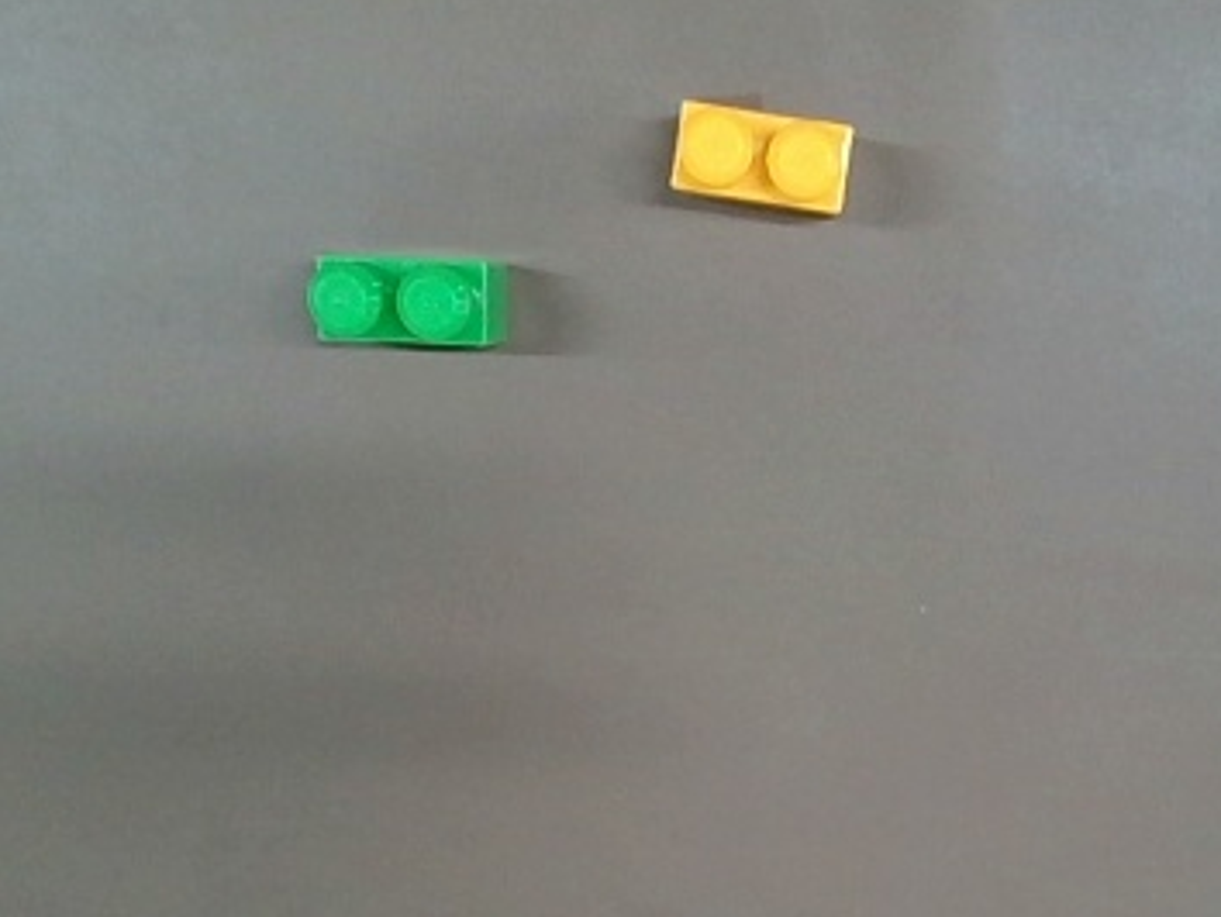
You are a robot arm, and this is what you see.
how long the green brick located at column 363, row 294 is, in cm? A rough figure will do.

7 cm

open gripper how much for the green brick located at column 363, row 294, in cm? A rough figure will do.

3 cm

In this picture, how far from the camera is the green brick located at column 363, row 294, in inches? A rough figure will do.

19 in

